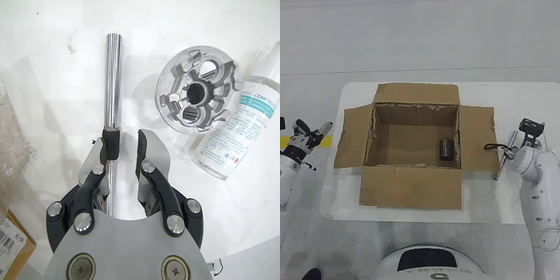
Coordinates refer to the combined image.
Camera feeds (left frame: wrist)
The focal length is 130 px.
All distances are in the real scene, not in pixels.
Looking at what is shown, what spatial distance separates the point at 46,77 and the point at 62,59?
2.7 centimetres

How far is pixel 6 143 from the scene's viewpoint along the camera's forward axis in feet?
0.482

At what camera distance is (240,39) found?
0.123m

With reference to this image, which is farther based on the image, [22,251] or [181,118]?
[22,251]

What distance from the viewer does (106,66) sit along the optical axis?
0.394 feet

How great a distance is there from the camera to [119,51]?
0.116 m

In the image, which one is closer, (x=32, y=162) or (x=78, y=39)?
(x=78, y=39)

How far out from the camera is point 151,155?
9.9cm

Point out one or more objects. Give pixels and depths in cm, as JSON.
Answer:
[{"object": "rod", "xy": [112, 79], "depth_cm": 12.2}]

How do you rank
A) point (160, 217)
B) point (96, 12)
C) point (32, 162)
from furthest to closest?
point (32, 162) → point (96, 12) → point (160, 217)

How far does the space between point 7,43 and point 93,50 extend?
9.8 centimetres

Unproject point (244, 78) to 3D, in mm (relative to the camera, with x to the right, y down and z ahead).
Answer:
(113, -67, 133)

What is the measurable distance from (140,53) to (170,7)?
0.054 m

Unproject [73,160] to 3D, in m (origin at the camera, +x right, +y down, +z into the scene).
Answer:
(-0.084, 0.026, 0.154)

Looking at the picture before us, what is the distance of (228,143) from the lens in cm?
11.4

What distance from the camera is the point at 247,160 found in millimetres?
158

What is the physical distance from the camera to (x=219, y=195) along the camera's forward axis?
0.170 m

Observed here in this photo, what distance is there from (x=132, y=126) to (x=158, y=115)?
0.104 ft
